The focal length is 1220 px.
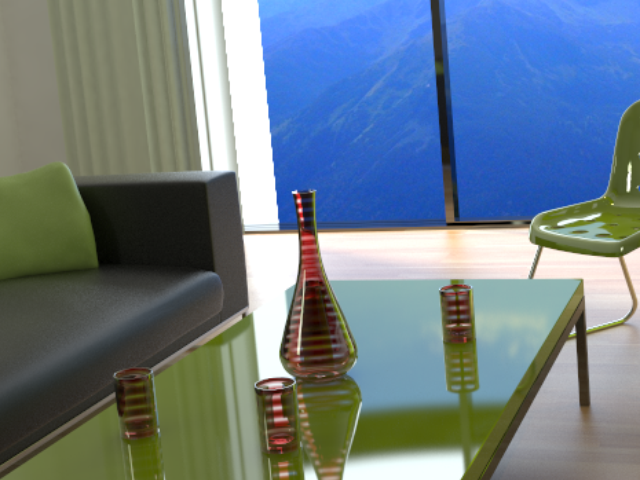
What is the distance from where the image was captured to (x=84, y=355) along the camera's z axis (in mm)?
3057

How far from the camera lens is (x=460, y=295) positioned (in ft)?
8.99

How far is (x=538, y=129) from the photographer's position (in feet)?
39.2

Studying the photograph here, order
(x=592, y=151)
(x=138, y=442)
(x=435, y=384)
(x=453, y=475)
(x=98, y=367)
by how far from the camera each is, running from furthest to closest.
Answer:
(x=592, y=151) > (x=98, y=367) > (x=435, y=384) > (x=138, y=442) > (x=453, y=475)

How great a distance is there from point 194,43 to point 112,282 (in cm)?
277

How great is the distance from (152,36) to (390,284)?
3214 millimetres

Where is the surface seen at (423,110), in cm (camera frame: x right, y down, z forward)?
(102, -128, 1212)

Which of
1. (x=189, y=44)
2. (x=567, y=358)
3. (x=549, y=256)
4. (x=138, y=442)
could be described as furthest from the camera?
(x=189, y=44)

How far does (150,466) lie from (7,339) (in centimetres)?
105

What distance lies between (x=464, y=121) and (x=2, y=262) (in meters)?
8.75

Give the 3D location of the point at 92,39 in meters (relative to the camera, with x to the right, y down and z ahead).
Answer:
(-1.19, -1.06, 6.36)

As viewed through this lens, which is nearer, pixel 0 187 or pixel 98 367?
pixel 98 367

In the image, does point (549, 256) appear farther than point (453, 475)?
Yes

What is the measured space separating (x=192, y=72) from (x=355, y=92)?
6.03 meters

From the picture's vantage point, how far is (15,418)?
2753mm

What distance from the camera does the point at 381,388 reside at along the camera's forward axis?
2481 millimetres

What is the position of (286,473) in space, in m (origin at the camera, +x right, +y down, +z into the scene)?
(-0.06, 0.39, 2.07)

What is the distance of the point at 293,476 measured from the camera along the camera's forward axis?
6.73 ft

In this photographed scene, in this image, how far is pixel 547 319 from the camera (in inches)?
114

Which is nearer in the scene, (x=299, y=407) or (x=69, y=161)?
(x=299, y=407)

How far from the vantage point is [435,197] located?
40.2 feet

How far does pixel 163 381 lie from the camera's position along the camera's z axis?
8.72 feet

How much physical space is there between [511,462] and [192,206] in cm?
140
